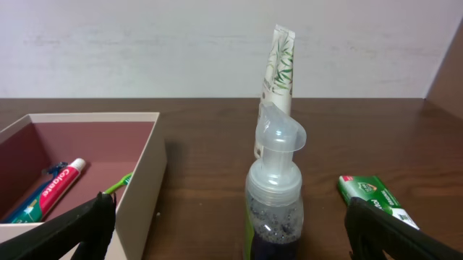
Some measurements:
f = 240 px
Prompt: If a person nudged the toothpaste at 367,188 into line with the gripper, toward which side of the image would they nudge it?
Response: left

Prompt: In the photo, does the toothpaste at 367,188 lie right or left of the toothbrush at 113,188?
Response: right

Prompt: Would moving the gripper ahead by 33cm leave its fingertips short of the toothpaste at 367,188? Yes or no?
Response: No.

